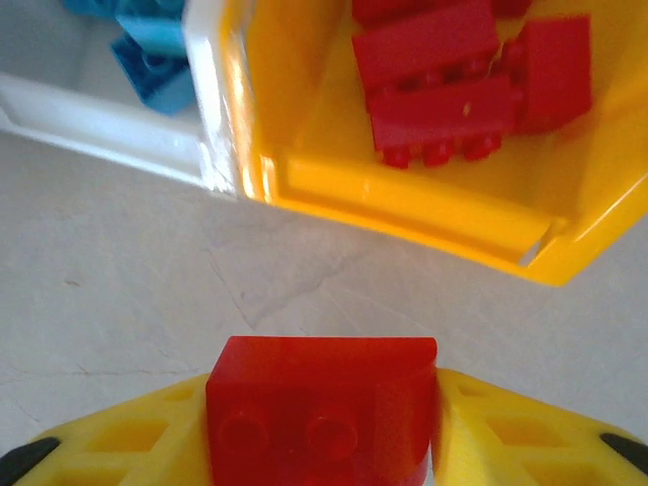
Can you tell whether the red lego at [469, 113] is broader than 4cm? No
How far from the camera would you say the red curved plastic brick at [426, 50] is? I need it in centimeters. About 13.7cm
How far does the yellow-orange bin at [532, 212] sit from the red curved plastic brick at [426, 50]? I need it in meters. About 0.066m
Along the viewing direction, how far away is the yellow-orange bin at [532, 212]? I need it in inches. About 4.9in
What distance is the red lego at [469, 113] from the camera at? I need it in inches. About 5.3in
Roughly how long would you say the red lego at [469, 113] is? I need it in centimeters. About 4.8cm
